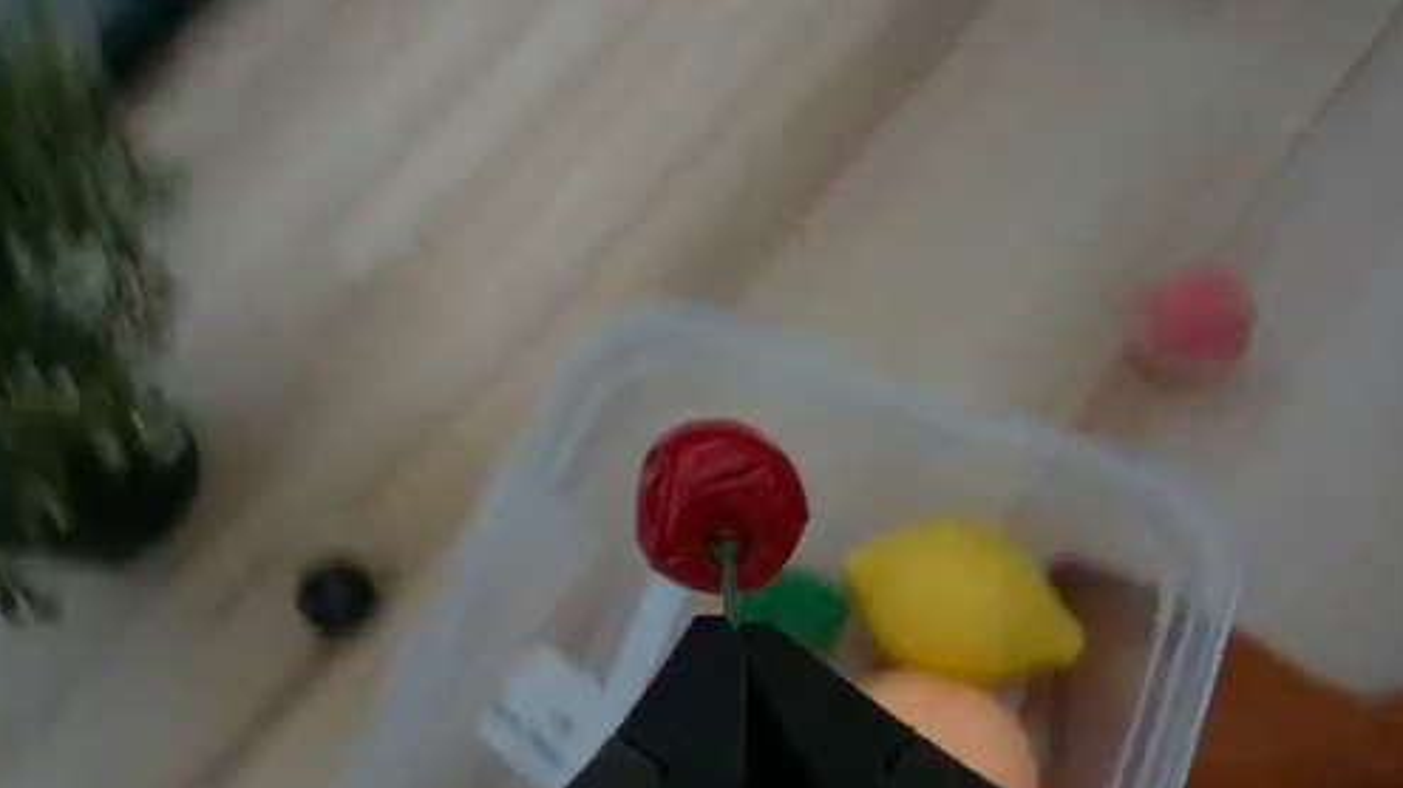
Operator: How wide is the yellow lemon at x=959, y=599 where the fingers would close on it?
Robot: 2.1 in.
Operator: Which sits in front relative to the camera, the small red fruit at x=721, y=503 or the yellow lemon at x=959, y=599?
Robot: The small red fruit.
